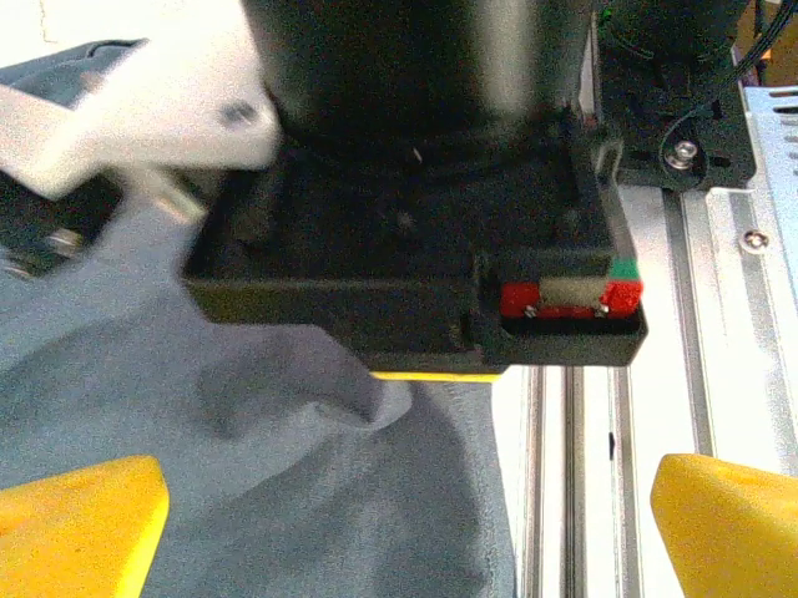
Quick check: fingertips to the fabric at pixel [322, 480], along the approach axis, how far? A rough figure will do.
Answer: about 0.06 metres
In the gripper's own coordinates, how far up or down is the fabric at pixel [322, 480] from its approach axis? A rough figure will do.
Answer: 0.07 metres down
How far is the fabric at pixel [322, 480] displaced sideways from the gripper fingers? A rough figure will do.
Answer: 0.03 metres to the left
